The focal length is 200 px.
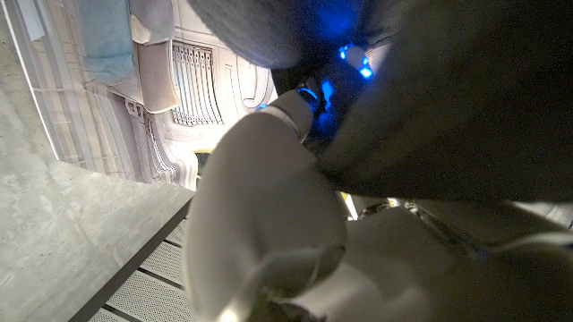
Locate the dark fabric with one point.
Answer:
[466, 98]

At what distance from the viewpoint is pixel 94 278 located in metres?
1.016

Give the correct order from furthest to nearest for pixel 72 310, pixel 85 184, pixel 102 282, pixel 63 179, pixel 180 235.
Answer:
pixel 180 235 > pixel 102 282 > pixel 72 310 > pixel 85 184 > pixel 63 179

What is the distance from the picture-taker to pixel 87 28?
57.1cm

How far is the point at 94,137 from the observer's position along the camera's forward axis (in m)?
0.744

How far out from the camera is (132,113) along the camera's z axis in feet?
2.138

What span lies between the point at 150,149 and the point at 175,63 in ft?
1.078

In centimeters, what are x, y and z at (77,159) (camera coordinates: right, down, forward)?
(-78.8, -3.9, 74.5)

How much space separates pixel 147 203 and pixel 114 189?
9.85 inches

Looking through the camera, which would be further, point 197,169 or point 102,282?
point 102,282

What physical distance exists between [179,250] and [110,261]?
0.334 meters

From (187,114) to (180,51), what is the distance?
136 mm

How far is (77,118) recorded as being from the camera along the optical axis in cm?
69.2

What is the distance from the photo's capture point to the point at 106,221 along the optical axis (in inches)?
39.70

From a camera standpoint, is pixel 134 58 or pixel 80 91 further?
pixel 80 91

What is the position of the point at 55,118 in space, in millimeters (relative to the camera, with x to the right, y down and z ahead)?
(-762, -158, 651)

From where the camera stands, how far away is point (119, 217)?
3.515 feet

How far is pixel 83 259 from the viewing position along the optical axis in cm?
94.2
